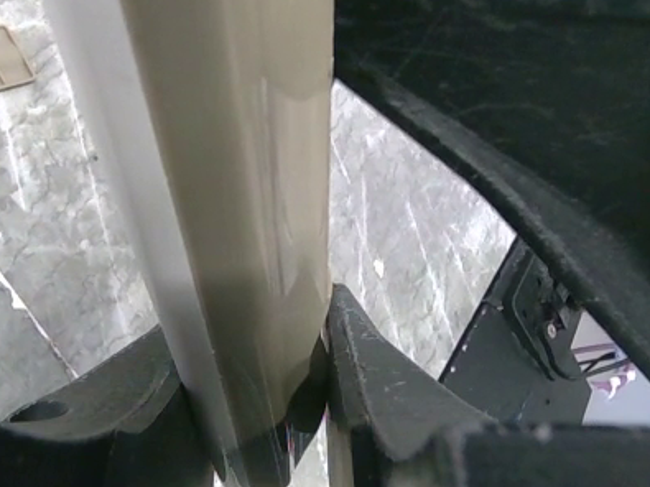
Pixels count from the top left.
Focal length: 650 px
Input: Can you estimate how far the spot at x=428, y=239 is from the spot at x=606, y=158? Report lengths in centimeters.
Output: 34.1 cm
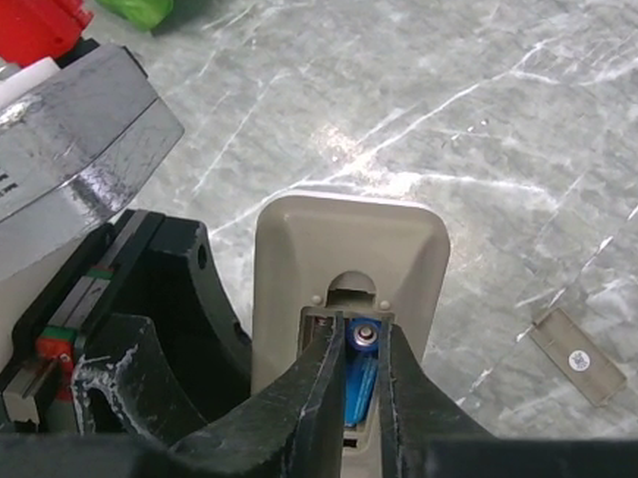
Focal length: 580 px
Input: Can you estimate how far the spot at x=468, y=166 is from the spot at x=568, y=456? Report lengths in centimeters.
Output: 32.7 cm
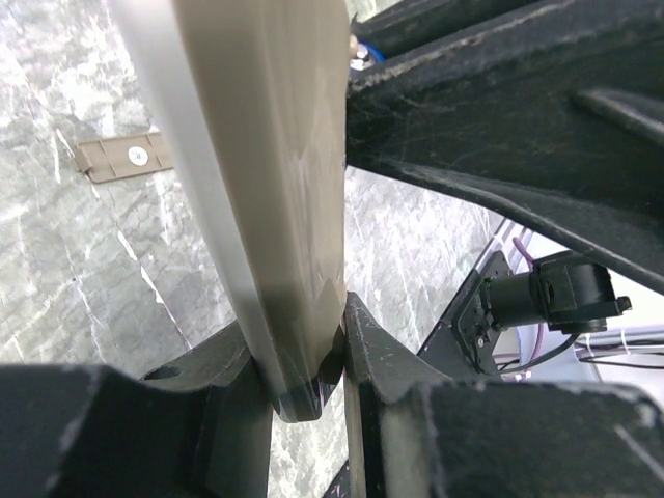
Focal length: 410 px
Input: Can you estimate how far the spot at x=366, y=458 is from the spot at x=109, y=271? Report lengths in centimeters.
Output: 19.8 cm
